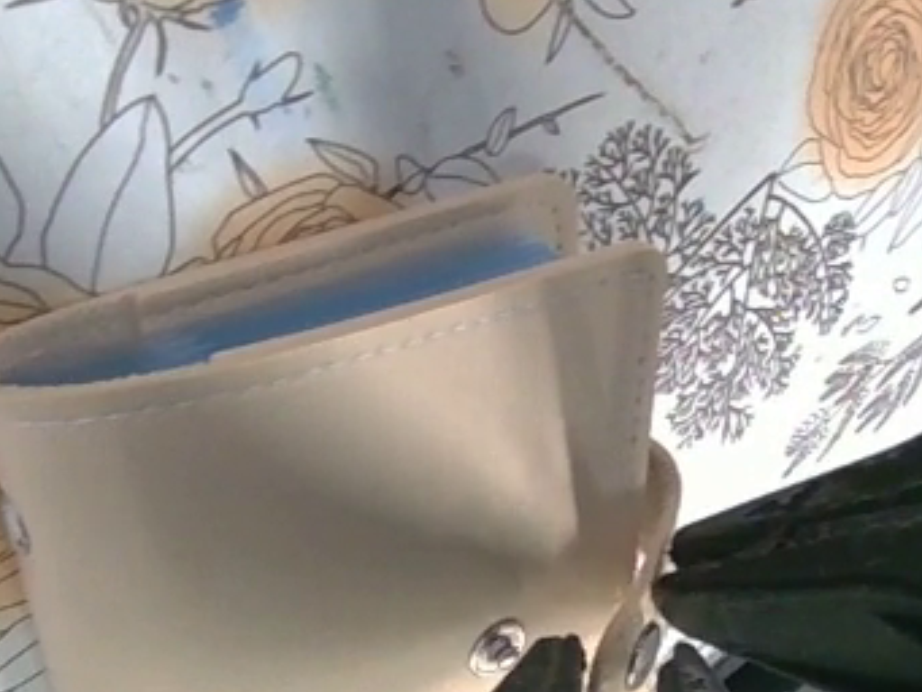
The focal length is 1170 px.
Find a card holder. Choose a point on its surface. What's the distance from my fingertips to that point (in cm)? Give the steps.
Where the fingertips would meet: pixel (613, 664), depth ≈ 14.9 cm
Card holder: pixel (317, 436), depth ≈ 11.9 cm
Forward = object depth − fingertip depth = 11.9 − 14.9 = -3.0 cm
Right of the fingertips ≈ -3.0 cm
Down from the fingertips ≈ -2.7 cm
Total distance = √(forward² + right² + down²) = √((-3.0)² + (-3.0)² + (-2.7)²) = 5.0 cm
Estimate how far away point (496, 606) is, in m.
0.150
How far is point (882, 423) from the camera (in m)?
0.244
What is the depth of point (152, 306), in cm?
11.8
